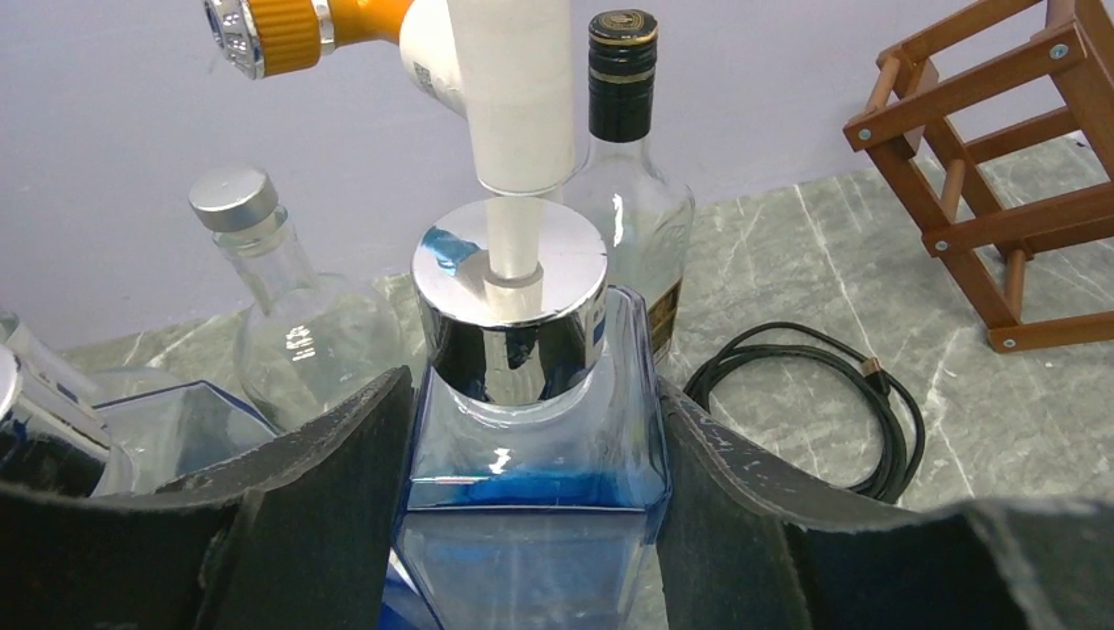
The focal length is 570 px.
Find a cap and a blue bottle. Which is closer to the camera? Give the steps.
Cap: at (234, 197), depth ≈ 23.5 cm
Blue bottle: at (535, 498), depth ≈ 10.4 cm
Depths: 10.4 < 23.5
Closer: blue bottle
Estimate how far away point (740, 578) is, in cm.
7.3
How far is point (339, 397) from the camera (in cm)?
31.9
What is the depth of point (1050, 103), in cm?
62.6
